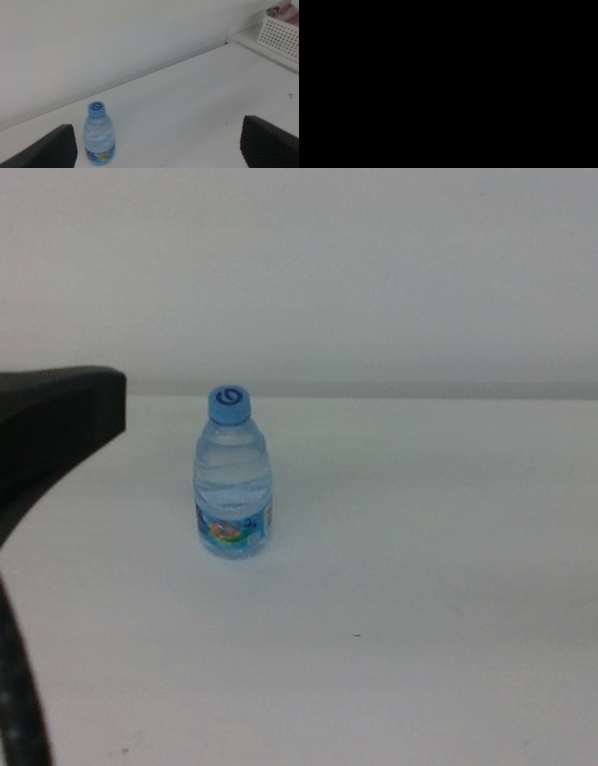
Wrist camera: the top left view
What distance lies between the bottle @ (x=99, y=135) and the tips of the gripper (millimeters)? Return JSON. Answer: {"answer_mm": 331}
